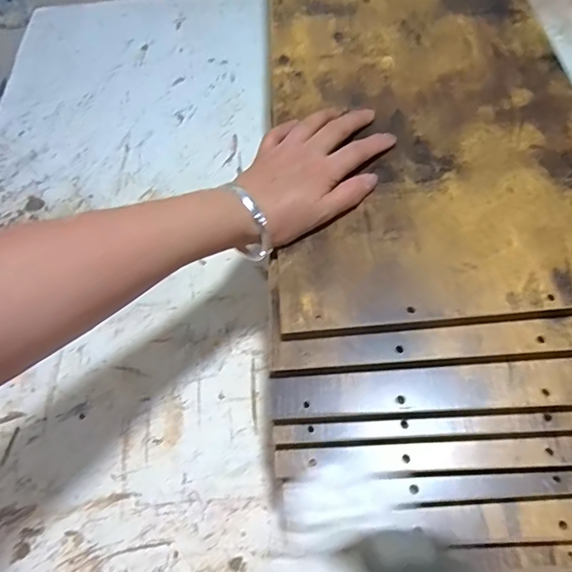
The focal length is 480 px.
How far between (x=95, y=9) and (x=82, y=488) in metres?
0.75

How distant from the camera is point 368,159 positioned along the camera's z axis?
386 mm

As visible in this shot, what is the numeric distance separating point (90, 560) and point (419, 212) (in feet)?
1.23

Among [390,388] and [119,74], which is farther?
[119,74]

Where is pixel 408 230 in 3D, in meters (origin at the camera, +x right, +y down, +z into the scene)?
(0.095, -0.043, 0.361)

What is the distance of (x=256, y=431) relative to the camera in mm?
423

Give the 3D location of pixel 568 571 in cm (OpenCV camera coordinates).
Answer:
(19.0, 19.1, 31.9)

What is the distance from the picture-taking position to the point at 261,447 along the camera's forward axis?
0.41 metres

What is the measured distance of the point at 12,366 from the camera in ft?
0.82

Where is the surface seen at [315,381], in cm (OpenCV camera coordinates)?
(2.1, 6.6, 33.7)

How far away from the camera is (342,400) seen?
1.087 feet

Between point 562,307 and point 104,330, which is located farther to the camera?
point 104,330

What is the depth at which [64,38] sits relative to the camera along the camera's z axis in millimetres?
749

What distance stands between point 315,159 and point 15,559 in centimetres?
39.7

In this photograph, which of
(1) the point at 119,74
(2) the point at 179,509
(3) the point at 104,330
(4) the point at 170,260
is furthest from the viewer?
(1) the point at 119,74

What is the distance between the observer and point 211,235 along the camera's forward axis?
0.31 meters

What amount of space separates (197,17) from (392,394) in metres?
0.67

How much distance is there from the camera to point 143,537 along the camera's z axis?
0.39 m

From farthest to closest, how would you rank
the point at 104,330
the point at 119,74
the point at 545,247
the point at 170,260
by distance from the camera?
the point at 119,74 → the point at 104,330 → the point at 545,247 → the point at 170,260

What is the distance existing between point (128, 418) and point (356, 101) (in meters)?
0.35

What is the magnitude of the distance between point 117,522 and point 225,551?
9.3 cm

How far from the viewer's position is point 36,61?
715mm

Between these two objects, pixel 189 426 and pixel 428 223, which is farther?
pixel 189 426
